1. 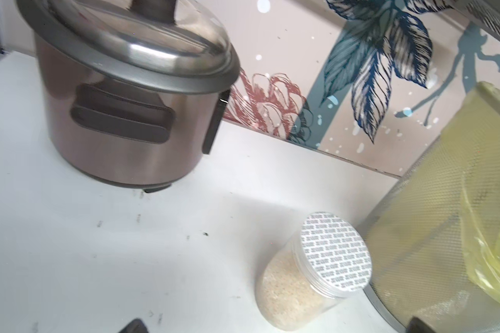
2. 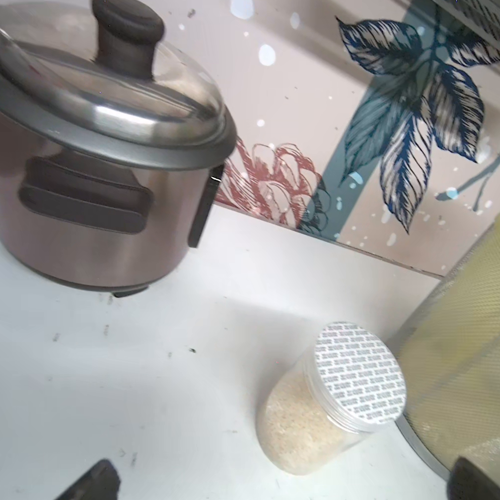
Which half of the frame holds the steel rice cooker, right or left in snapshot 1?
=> Left
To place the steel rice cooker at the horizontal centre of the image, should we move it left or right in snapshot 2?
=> Right
